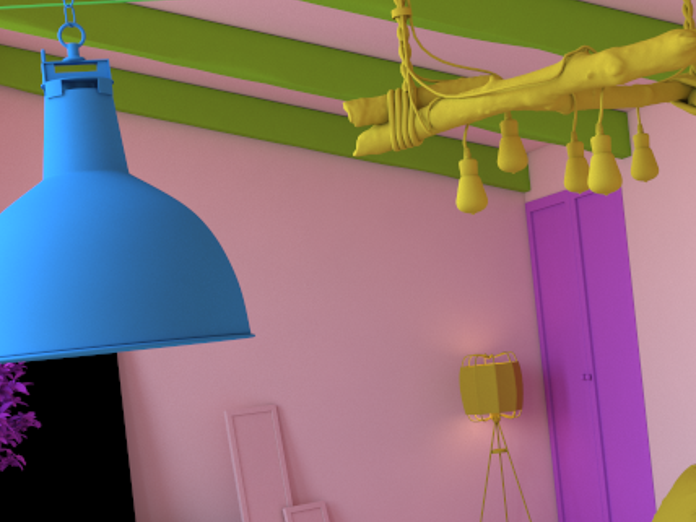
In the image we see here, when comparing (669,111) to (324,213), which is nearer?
(669,111)

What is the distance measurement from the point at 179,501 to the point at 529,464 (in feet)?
8.62

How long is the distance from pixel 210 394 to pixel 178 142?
1.81 metres

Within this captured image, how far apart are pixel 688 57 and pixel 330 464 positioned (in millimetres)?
6731

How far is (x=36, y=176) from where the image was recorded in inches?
395

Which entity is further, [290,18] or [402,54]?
[290,18]

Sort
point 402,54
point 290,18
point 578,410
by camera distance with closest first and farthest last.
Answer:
point 402,54
point 290,18
point 578,410

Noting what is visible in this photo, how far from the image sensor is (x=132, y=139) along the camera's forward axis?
10.2m

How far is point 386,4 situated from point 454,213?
4040 mm

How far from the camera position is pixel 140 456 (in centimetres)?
1006

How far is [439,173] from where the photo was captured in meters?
10.7

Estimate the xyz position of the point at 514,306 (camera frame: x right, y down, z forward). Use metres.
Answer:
(1.25, 0.34, 10.82)

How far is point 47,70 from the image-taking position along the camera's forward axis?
2502 mm

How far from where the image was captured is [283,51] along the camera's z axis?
8.61m

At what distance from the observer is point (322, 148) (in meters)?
10.4

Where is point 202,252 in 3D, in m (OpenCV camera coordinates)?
(-0.24, -0.01, 2.40)

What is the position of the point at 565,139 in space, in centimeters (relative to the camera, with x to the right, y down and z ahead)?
(136, -76, 901)

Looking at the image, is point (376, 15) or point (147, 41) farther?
point (147, 41)

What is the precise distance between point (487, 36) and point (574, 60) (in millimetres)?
2818

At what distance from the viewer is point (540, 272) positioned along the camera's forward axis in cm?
1077

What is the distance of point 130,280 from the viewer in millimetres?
2283

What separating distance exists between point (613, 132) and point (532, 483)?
2996mm

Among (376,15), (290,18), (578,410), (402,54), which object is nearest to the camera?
(402,54)
